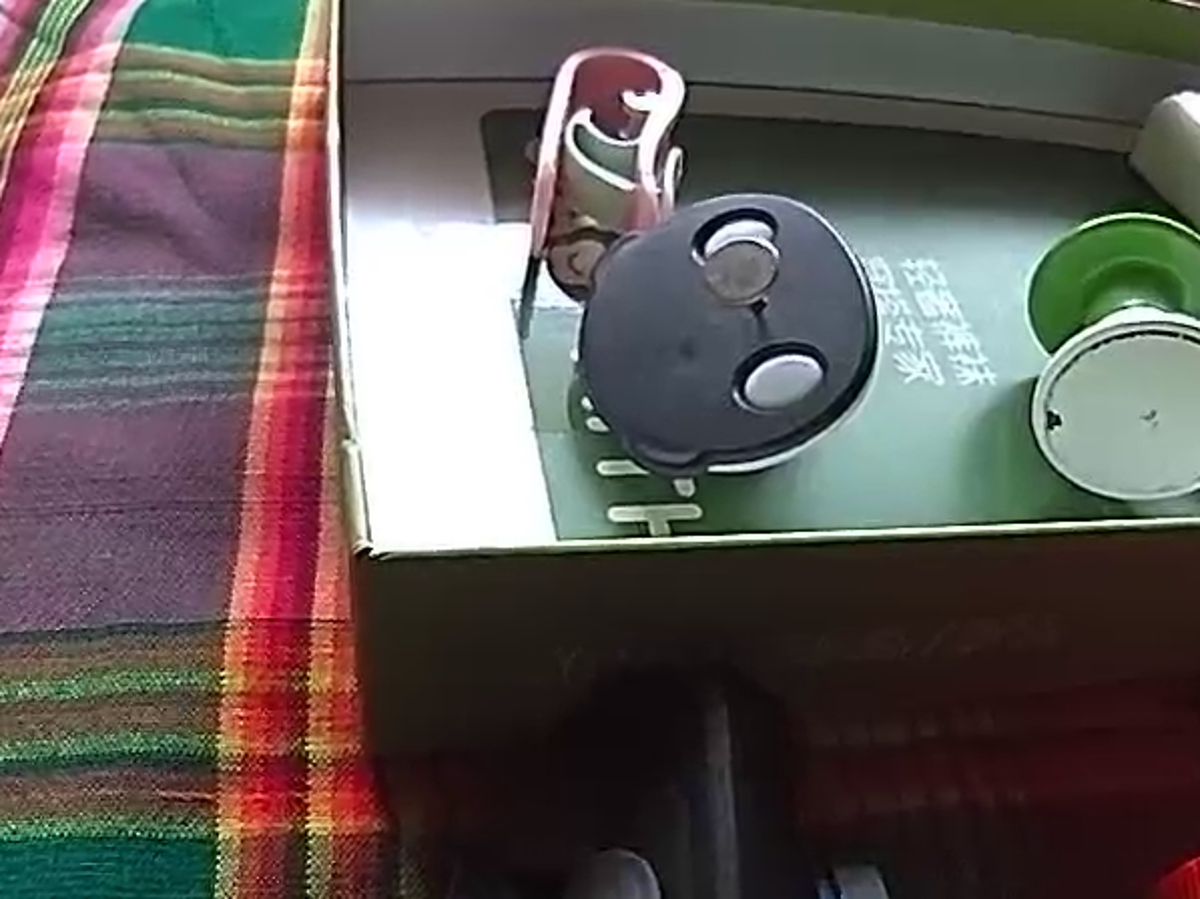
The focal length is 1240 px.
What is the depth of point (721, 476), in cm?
17.0
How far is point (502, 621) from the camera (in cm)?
12.0
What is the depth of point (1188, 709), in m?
0.163
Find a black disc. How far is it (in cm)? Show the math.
Pixel: (731, 332)
Opposite edges: (594, 410), (856, 261)
Size in pixels = sqrt((856 - 594)^2 + (410 - 261)^2) = 301 px
True size ≈ 4.1 cm
Depth = focal length * true size / size in pixels = 1240 * 4.1 / 301 = 16.9 cm
